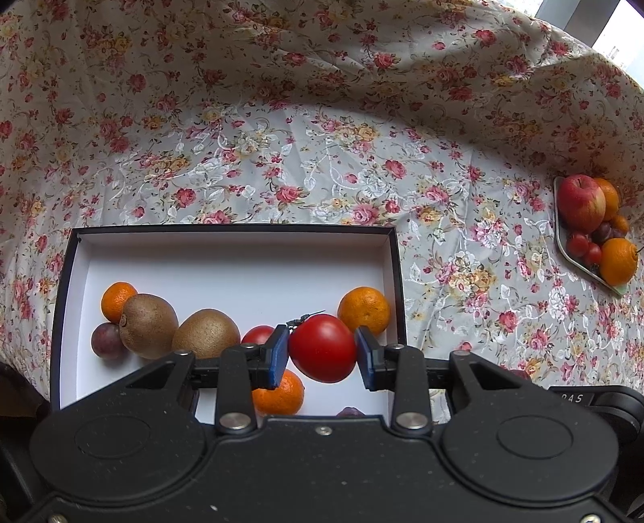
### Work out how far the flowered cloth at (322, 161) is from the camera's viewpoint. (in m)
Depth: 0.31 m.

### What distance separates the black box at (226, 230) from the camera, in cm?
24 cm from the camera.

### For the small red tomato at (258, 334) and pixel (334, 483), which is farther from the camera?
It would be the small red tomato at (258, 334).

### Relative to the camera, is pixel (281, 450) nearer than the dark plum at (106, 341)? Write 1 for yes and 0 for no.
1

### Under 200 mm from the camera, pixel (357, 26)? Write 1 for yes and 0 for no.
0

